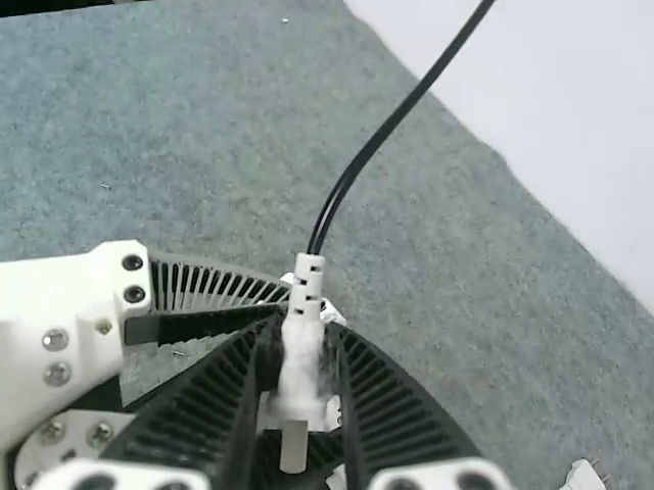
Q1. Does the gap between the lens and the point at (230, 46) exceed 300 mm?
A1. Yes

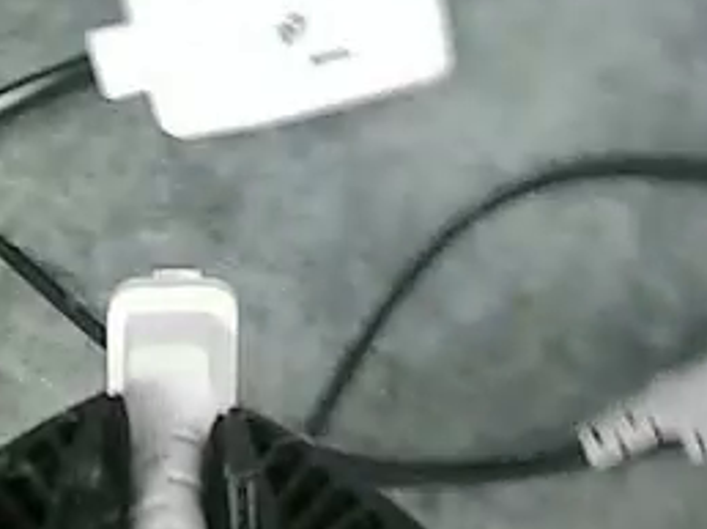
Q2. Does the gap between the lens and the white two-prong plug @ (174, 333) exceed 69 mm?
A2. Yes

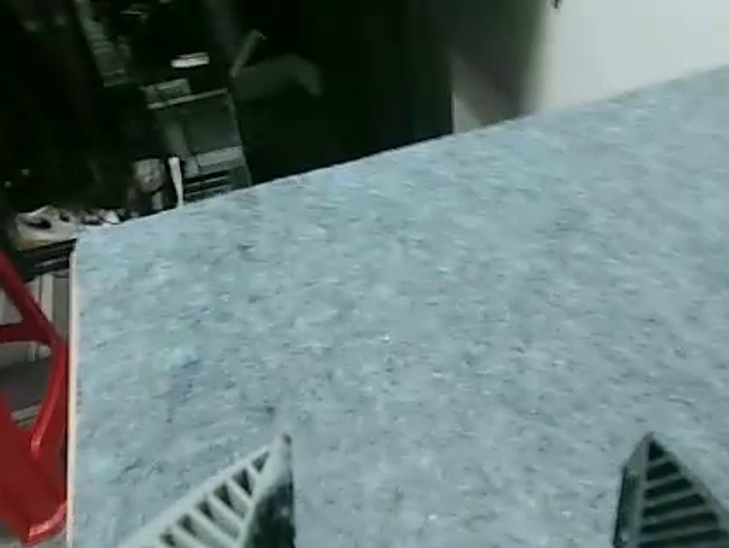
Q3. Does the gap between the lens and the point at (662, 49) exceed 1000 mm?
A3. No

